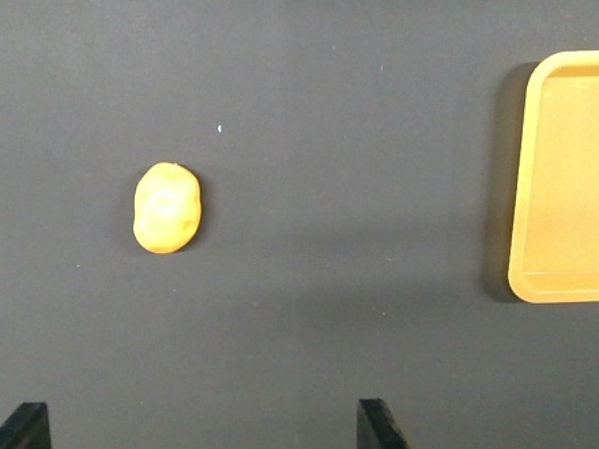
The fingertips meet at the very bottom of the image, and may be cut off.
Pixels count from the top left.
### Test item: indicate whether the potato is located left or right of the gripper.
It's left for the potato.

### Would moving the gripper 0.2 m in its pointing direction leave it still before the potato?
Yes

